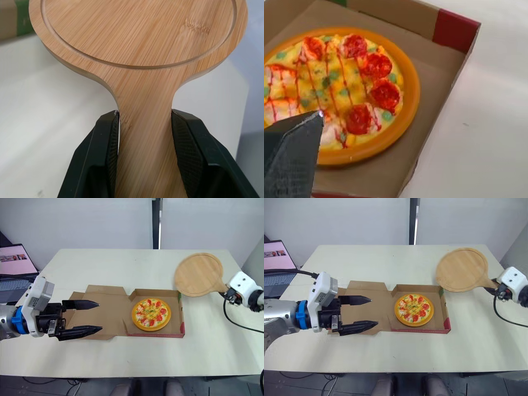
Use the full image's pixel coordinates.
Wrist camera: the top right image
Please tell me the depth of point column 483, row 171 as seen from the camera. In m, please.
0.293 m
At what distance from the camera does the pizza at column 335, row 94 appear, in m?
0.316 m
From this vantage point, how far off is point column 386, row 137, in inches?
11.4 in
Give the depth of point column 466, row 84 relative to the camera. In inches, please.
13.9 in
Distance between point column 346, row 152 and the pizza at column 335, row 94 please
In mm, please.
63 mm
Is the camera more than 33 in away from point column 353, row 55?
no
